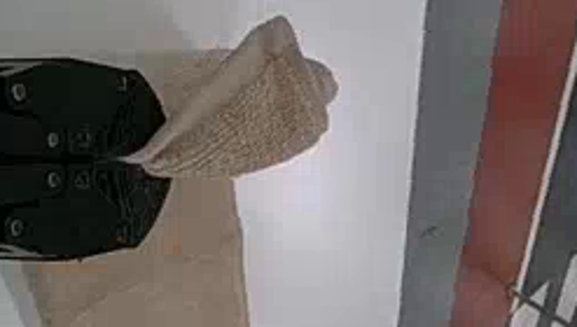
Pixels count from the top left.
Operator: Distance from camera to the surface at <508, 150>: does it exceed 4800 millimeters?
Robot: No.
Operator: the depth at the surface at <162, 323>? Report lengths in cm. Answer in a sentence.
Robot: The surface at <162, 323> has a depth from the camera of 43.9 centimeters.
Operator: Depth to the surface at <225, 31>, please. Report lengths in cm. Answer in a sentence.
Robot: The camera is separated from the surface at <225, 31> by 39.7 centimeters.
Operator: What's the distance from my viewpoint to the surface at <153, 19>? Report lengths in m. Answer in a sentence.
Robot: The surface at <153, 19> is at a depth of 0.360 meters.
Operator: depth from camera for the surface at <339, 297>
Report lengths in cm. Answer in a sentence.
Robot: Relative to the camera, the surface at <339, 297> sits at a depth of 63.3 centimeters.
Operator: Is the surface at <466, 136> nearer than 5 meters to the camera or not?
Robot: Yes.
